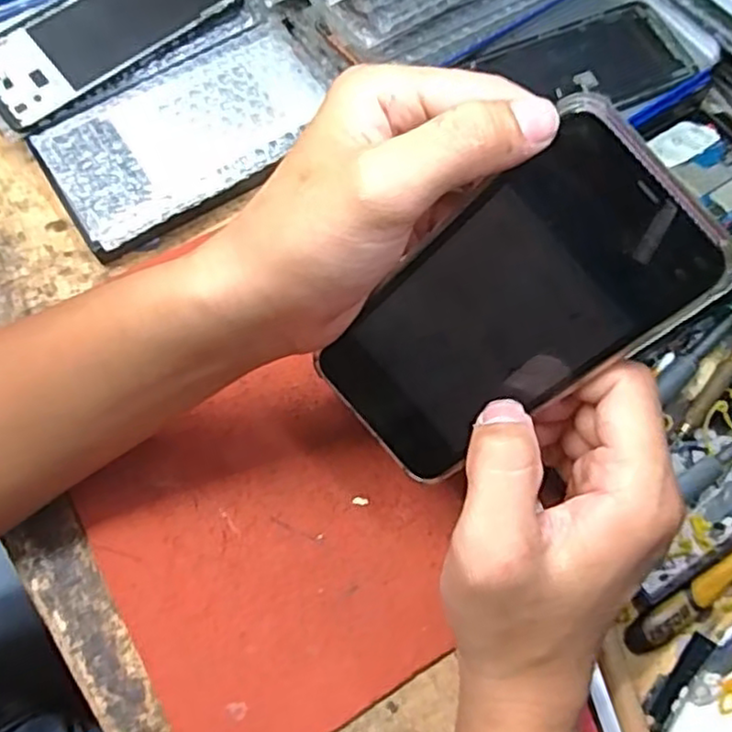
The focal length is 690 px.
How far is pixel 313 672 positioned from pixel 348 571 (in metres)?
0.044

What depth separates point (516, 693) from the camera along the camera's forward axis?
0.233 meters

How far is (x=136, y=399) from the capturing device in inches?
10.34

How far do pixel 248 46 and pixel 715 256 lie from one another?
318 mm

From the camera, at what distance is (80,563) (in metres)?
0.324

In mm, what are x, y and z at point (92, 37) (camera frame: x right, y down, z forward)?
(-163, -196, 407)

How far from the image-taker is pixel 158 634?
1.026 ft

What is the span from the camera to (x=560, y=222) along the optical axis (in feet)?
0.733

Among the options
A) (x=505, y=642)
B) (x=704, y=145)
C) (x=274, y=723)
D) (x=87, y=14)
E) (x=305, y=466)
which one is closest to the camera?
(x=505, y=642)

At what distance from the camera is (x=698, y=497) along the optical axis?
0.333 metres

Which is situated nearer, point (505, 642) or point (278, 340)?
point (505, 642)

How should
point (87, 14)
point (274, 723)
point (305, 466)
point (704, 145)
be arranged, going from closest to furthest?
point (274, 723) < point (305, 466) < point (704, 145) < point (87, 14)

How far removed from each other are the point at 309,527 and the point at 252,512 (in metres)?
0.028

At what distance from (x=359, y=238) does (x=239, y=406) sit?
0.170m

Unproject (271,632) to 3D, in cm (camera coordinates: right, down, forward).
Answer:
(-4.1, 11.7, 31.1)

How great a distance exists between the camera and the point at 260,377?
0.358 m

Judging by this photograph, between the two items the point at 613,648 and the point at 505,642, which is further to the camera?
the point at 613,648

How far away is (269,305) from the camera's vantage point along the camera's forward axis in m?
0.228

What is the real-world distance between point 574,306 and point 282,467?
169 mm

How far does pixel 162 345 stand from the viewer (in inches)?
9.67

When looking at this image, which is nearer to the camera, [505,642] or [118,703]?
[505,642]

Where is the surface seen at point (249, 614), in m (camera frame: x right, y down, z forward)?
(-0.052, 0.110, 0.313)

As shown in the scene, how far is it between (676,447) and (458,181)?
0.701 ft
